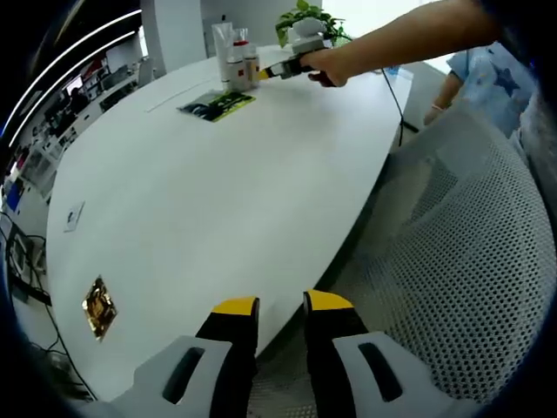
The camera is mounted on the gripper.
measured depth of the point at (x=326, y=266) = 6 in
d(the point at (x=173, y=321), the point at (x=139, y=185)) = 8 in
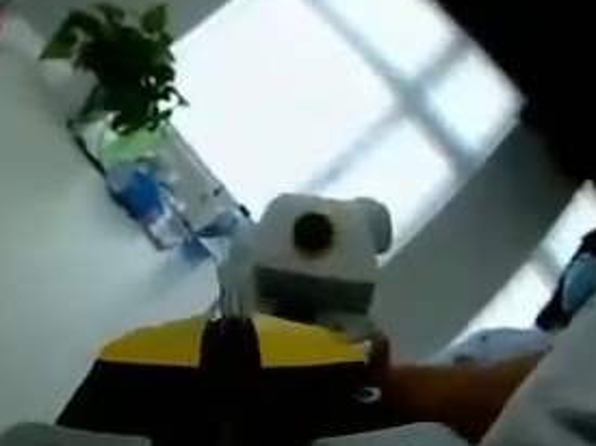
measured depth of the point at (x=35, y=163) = 24 in
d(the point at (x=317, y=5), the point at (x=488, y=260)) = 73 in
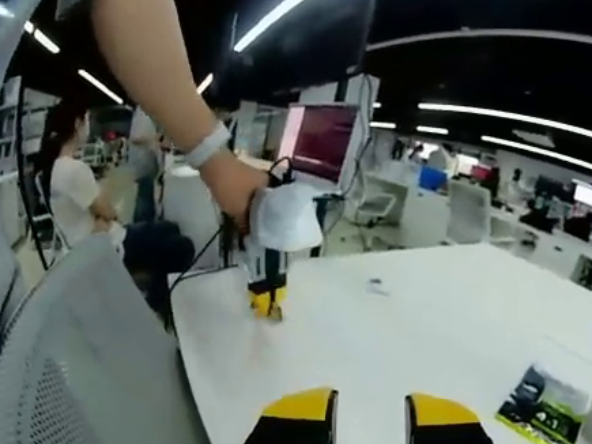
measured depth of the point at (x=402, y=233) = 114 in
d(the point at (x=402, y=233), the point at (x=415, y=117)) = 131 in
